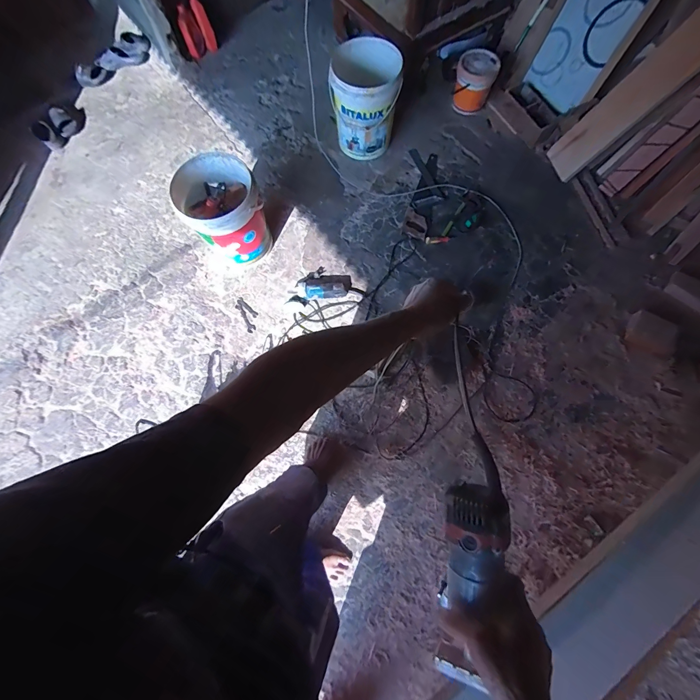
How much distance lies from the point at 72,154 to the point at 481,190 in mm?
2159

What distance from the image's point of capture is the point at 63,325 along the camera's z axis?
1.44 metres

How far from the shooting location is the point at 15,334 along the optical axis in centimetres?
142.8

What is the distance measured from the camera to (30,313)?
142.7 centimetres

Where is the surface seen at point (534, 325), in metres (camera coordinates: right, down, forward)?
(0.781, -0.102, 1.399)

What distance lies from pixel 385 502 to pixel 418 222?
3.992 ft

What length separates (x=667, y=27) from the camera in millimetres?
1424

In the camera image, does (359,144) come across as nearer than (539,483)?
No

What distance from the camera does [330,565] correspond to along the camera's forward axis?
43.62 inches

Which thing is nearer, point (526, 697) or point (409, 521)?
point (526, 697)

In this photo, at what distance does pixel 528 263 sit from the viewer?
58.88 inches

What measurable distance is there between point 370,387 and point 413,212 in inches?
34.44

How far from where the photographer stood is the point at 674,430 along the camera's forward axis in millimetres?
1223

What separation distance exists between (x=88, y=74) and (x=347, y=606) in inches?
118.22

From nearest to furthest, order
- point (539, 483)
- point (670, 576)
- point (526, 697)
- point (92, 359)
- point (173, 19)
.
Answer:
point (526, 697), point (670, 576), point (539, 483), point (92, 359), point (173, 19)

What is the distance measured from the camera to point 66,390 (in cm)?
134.3

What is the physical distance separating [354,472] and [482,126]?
1847 mm

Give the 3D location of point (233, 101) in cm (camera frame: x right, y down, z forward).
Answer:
(-65.6, -139.4, 185.9)

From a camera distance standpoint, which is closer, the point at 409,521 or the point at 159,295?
the point at 409,521

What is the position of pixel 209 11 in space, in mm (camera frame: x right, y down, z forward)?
(-811, -1960, 1915)

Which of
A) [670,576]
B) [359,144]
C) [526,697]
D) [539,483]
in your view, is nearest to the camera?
[526,697]

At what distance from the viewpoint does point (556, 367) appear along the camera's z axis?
1351 millimetres

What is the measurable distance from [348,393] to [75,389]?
1.11 meters
